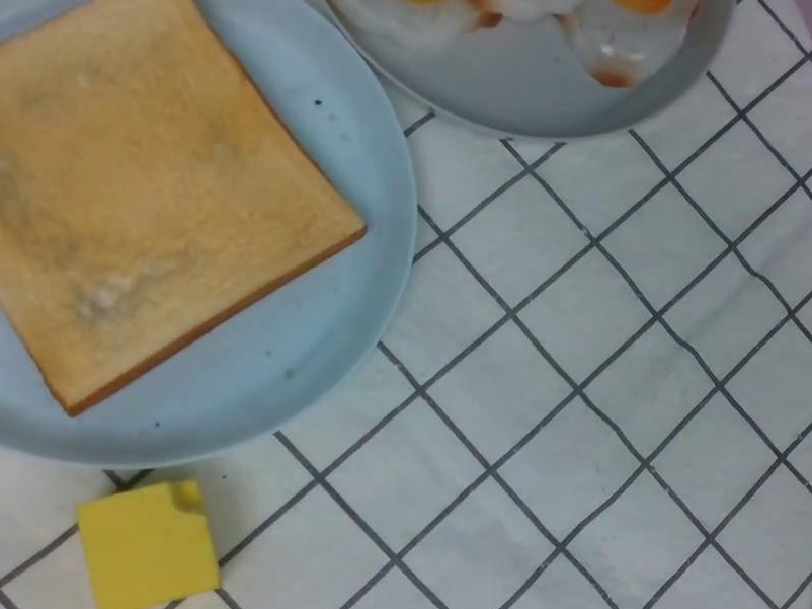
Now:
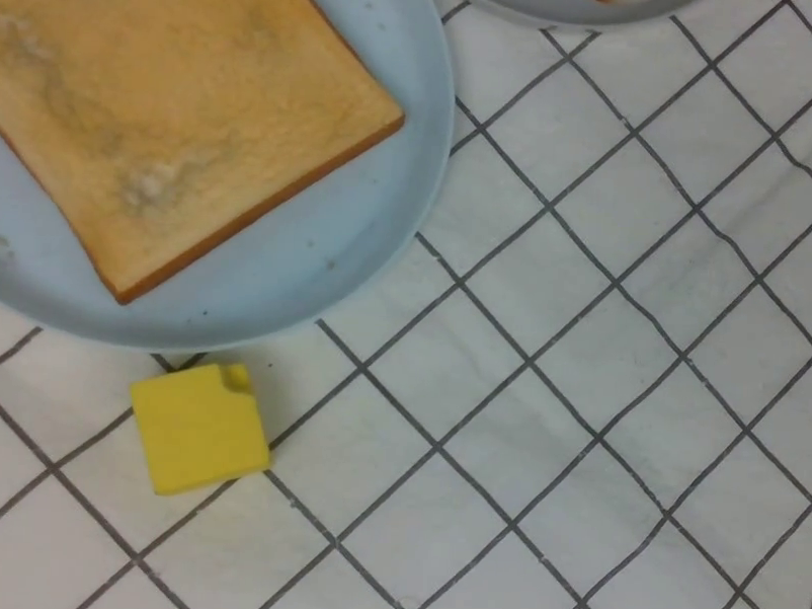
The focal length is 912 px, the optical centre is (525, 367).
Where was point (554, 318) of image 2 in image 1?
[516, 426]
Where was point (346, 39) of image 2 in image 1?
[310, 149]
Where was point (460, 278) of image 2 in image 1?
[421, 386]
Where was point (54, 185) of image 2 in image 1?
[5, 297]
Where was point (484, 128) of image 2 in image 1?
[446, 236]
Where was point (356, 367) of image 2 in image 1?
[313, 477]
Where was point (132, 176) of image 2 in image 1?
[85, 288]
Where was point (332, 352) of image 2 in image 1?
[289, 462]
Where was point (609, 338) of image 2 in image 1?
[571, 446]
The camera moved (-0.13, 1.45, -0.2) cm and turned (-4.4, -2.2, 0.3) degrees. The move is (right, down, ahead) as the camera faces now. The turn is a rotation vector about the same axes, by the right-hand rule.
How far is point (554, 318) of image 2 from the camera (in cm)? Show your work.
Match in image 1: (516, 426)
Lens distortion: small
Without the rotation = (516, 426) rotated by (4.4, 2.2, -0.3) degrees = (551, 356)
Shift in y = 356 - 318 = 38 px
Pixels from centre = 356 - 367 = -11 px
Depth = (focal length * move down - pixels from centre * move ahead) / shift = (912 * 1.45 - (-11) * (-0.2)) / 38 = (1322.4 - 2.2) / 38 = 1320.2 / 38 = 34.7 cm
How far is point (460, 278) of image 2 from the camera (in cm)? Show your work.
Match in image 1: (421, 386)
Lens distortion: small
Without the rotation = (421, 386) rotated by (4.4, 2.2, -0.3) degrees = (456, 316)
Shift in y = 316 - 278 = 38 px
Pixels from centre = 316 - 367 = -51 px
Depth = (focal length * move down - pixels from centre * move ahead) / shift = (912 * 1.45 - (-51) * (-0.2)) / 38 = (1322.4 - 10.2) / 38 = 1312.2 / 38 = 34.5 cm
